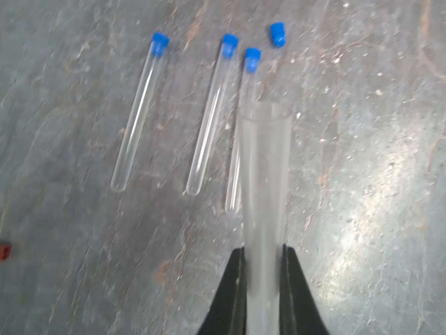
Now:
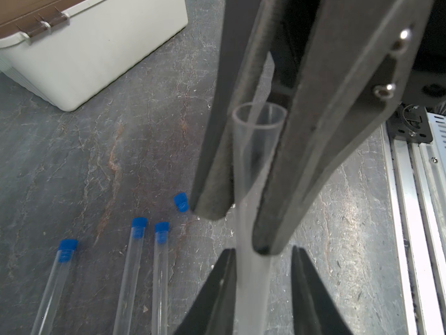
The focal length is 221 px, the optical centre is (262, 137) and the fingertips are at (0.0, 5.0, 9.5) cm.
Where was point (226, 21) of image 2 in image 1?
out of view
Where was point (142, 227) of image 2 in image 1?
[232, 48]
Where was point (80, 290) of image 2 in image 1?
[171, 88]
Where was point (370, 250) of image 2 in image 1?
out of view
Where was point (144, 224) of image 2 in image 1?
[235, 46]
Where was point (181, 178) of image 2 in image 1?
[281, 7]
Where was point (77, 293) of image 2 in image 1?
[168, 89]
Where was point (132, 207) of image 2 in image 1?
[223, 24]
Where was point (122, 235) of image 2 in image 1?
[211, 50]
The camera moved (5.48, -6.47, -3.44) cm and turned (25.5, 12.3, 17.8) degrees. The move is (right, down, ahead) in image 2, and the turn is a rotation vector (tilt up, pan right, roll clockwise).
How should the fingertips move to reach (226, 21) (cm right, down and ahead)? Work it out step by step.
Match in image 1: out of view, so can't triangulate
Estimated depth ≈ 7.6 cm
Right of the camera ≈ -1.2 cm
Down from the camera ≈ -3.7 cm
Offset = (right, down, depth) - fingertips = (-1.2, -3.7, 7.6) - (0.0, 5.0, 9.5) = (-1.2, -8.7, -1.9) cm
Is that point where the fingertips would close? no
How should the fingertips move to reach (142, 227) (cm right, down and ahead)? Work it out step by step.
Match in image 1: (232, 48)
Lens distortion: small, but non-square pixels can throw off triangulation
Estimated depth ≈ 27.0 cm
Right of the camera ≈ -14.7 cm
Down from the camera ≈ 10.3 cm
Offset = (right, down, depth) - fingertips = (-14.7, 10.3, 27.0) - (0.0, 5.0, 9.5) = (-14.7, 5.3, 17.5) cm
Is that point where the fingertips would close? no
